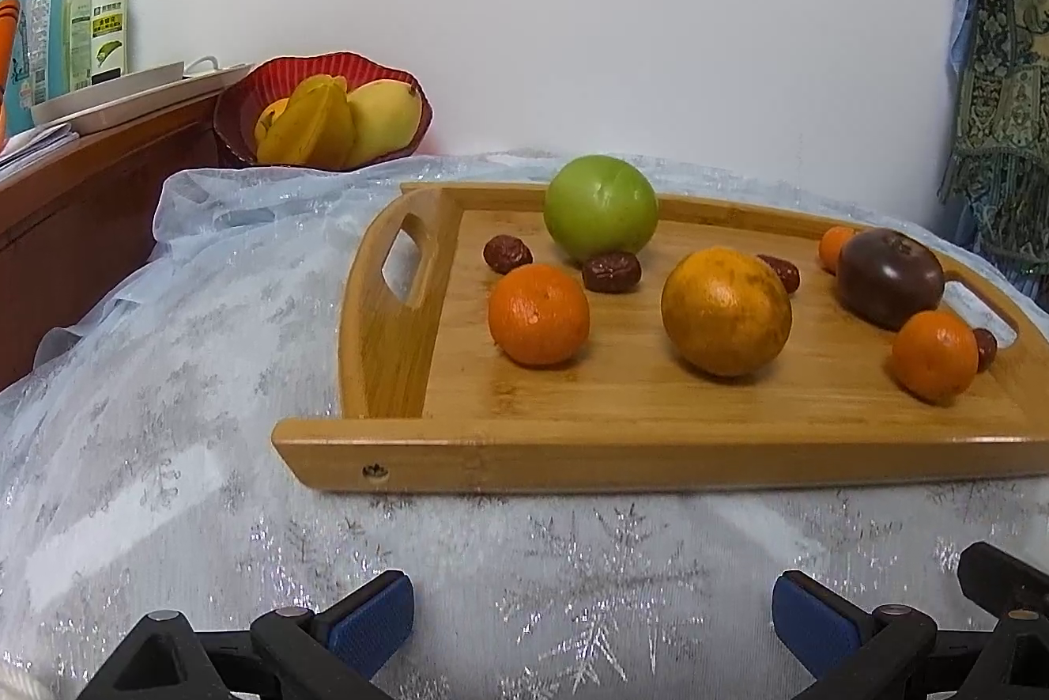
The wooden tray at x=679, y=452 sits 18 centimetres from the camera.
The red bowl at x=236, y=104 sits 44 centimetres from the camera.
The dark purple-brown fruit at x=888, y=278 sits 29 centimetres from the camera.
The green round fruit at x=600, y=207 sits 28 centimetres from the camera.
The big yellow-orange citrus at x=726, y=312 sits 21 centimetres from the camera.
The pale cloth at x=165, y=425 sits 20 centimetres from the camera.
